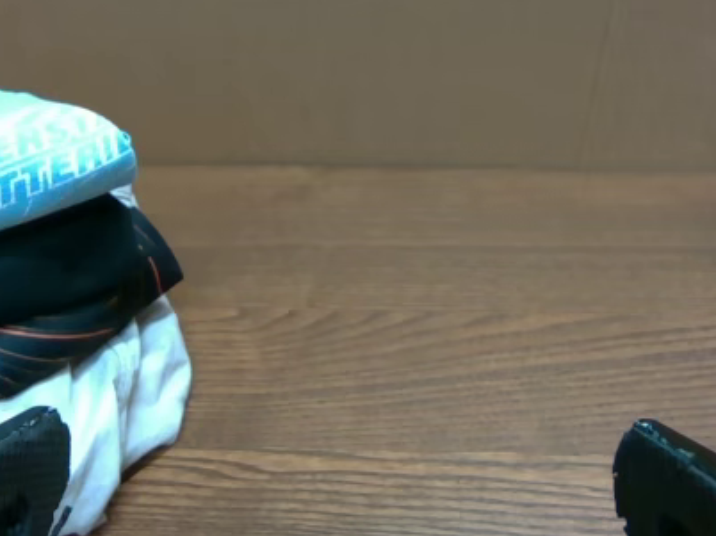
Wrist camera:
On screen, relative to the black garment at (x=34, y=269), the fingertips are lower.
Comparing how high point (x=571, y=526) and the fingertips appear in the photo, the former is lower.
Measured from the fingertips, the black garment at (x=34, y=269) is 21 cm away.
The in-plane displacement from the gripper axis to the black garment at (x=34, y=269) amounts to 14 cm left and 5 cm down.
